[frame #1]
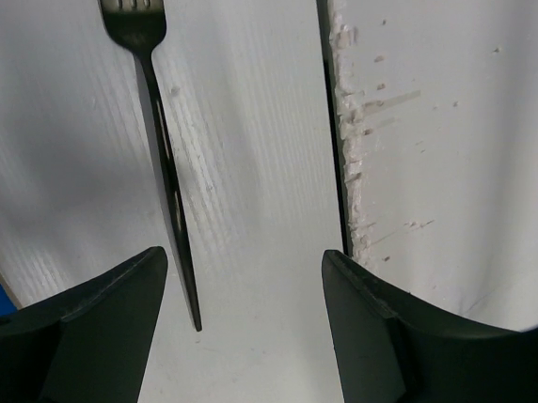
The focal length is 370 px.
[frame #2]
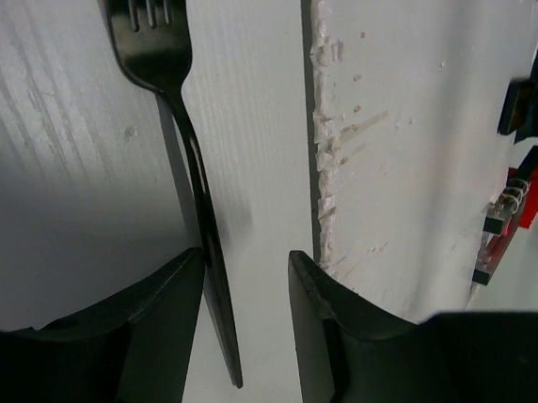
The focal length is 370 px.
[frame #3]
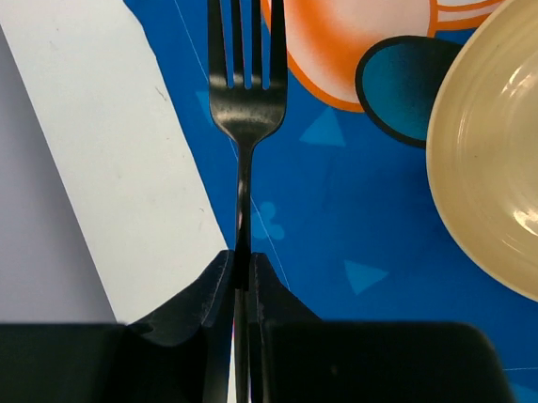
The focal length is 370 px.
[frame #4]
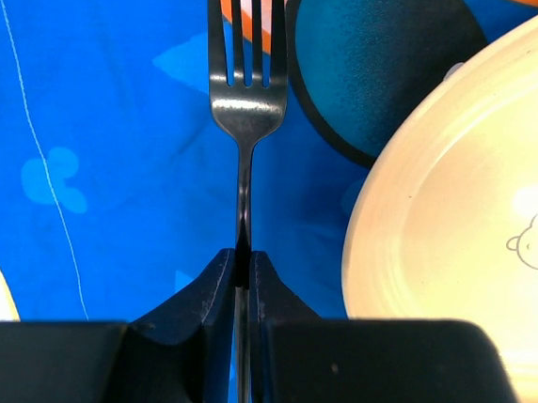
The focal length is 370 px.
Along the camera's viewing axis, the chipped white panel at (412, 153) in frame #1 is 28.4 centimetres out.
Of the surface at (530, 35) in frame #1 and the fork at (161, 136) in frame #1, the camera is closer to the fork at (161, 136) in frame #1.
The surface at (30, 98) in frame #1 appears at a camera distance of 14.8 centimetres.
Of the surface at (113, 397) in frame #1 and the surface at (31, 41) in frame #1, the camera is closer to the surface at (113, 397) in frame #1.
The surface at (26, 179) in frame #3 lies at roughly 43.8 centimetres from the camera.
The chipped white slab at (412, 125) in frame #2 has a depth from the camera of 28.4 centimetres.
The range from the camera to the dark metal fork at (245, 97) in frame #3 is 12.8 centimetres.
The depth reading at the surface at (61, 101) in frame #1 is 15.4 centimetres.
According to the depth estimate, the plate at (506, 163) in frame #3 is 23.2 centimetres from the camera.
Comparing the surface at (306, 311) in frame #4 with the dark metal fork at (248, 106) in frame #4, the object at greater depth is the dark metal fork at (248, 106) in frame #4.
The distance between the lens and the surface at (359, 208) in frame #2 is 25.0 centimetres.
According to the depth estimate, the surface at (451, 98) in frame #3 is 22.7 centimetres from the camera.
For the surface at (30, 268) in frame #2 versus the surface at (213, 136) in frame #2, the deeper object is the surface at (213, 136) in frame #2.
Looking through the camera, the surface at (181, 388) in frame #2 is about 11.8 centimetres away.
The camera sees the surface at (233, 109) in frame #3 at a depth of 12.9 centimetres.
